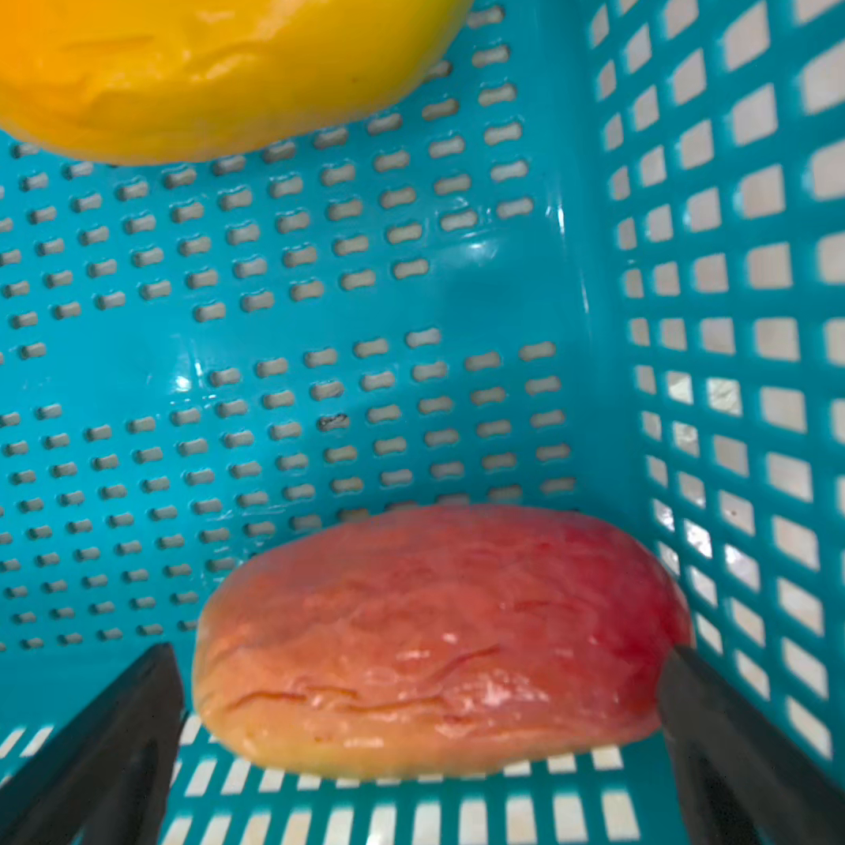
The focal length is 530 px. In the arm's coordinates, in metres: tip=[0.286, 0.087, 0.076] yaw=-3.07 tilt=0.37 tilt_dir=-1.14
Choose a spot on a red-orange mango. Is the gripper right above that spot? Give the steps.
Red-orange mango: pixel (436, 632)
Where the gripper would land: (440, 649)
Error right in the picture: about -0.001 m
Error up in the picture: about 0.002 m
Picture right, in the arm's axes = (cos(yaw), sin(yaw)) = (cos(-3.07), sin(-3.07)) = (-0.997, -0.072)
Picture up, in the arm's axes = (-sin(yaw), cos(yaw)) = (0.072, -0.997)
Move = error right * picture right + error up * picture up = -0.001 * (-0.997, -0.072) + 0.002 * (0.072, -0.997) = (0.001, -0.002) m
Target = tip + move = (0.286, 0.087) + (0.001, -0.002) = (0.287, 0.085) m
Distance to move = sqrt(0.001^2 + (-0.002)^2) = 0.002 m
Lined up (within 0.02 m)? 0.002 < 0.02, so yes
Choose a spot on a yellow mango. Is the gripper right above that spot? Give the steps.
Yellow mango: pixel (197, 35)
Where the gripper would land: (440, 649)
Error right in the picture: about -0.044 m
Error up in the picture: about 0.108 m
Picture right, in the arm's axes = (cos(yaw), sin(yaw)) = (cos(-3.07), sin(-3.07)) = (-0.997, -0.072)
Picture up, in the arm's axes = (-sin(yaw), cos(yaw)) = (0.072, -0.997)
Move = error right * picture right + error up * picture up = -0.044 * (-0.997, -0.072) + 0.108 * (0.072, -0.997) = (0.052, -0.105) m
Target = tip + move = (0.286, 0.087) + (0.052, -0.105) = (0.338, -0.018) m
Distance to move = sqrt(0.052^2 + (-0.105)^2) = 0.117 m
Lined up (within 0.02 m)? 0.117 >= 0.02, so no
